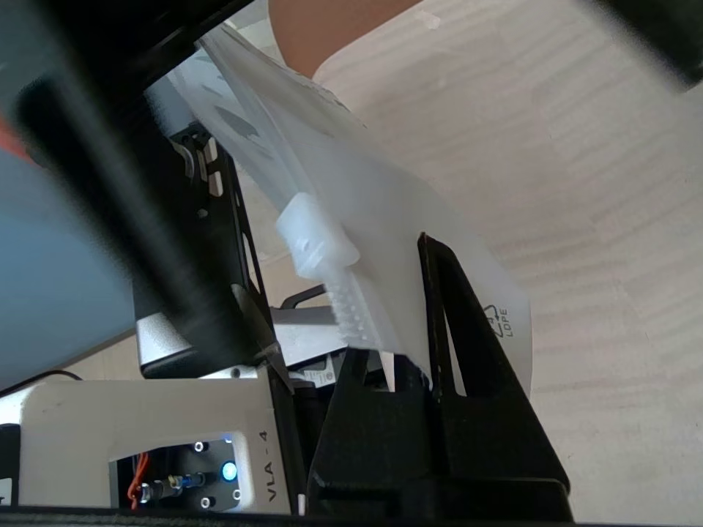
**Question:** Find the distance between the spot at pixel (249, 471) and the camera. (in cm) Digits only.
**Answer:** 41.2

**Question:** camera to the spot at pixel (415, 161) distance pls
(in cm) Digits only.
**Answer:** 26.1

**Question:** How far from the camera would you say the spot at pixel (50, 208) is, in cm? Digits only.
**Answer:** 90.0

